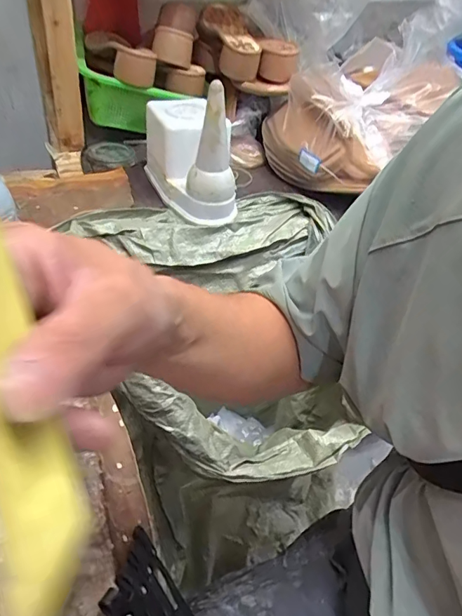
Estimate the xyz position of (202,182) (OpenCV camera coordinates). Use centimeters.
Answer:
(-3.8, -16.8, 62.5)

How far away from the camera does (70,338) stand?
0.476ft

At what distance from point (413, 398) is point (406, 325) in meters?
0.043

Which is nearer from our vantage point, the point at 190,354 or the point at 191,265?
the point at 190,354

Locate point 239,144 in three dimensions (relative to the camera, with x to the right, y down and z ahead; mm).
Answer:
(15, -280, 804)

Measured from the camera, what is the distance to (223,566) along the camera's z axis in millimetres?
718

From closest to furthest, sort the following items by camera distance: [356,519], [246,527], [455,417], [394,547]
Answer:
[455,417] < [394,547] < [356,519] < [246,527]

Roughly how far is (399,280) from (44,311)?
207mm

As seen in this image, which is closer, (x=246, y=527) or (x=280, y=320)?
(x=280, y=320)

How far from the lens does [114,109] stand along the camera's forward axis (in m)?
0.774

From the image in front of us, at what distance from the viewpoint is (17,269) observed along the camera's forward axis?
15.9 cm

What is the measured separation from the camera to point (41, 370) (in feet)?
0.445

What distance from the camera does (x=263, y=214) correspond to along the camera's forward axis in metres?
0.694

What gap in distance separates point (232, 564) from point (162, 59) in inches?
30.85

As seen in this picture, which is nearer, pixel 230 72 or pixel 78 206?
pixel 78 206

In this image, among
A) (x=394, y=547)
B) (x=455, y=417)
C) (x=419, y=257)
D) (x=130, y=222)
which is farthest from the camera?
(x=130, y=222)

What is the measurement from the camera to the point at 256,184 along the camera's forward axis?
0.775m

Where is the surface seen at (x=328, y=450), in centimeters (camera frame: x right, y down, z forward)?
(13.4, 19.6, 64.3)

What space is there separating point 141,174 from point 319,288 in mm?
518

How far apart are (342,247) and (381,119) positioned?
1.577ft

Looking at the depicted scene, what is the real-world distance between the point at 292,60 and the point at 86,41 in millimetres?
348

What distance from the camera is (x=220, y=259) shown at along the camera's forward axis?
63.8 centimetres

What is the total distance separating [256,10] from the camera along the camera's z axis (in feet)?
2.592
